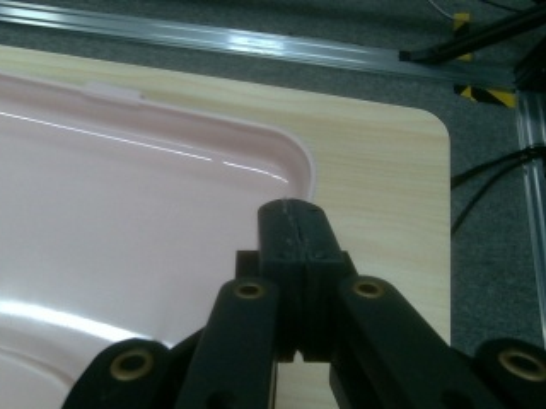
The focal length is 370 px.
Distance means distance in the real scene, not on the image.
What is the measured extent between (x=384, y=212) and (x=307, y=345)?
21.5cm

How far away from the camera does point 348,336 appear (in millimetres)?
67

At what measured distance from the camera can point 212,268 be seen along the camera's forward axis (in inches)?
9.76

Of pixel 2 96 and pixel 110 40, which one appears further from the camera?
pixel 110 40

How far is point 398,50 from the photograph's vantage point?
1.125 meters

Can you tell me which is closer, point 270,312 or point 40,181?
point 270,312

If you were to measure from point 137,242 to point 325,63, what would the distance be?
98.7 centimetres

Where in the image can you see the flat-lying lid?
(63,222)

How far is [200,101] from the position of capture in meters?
0.304

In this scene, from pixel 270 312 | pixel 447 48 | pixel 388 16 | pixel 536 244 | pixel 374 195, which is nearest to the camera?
pixel 270 312

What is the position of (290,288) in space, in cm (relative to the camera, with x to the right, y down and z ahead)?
(0.4, 1.8, 8.0)

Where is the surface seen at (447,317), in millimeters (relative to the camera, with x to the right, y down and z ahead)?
(118, 77, 256)

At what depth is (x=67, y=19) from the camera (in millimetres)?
1109

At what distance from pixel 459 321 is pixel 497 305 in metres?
0.099

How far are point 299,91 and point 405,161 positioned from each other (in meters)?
0.104

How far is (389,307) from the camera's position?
0.067 meters

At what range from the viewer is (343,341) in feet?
0.239

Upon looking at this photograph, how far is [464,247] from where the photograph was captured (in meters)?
0.915
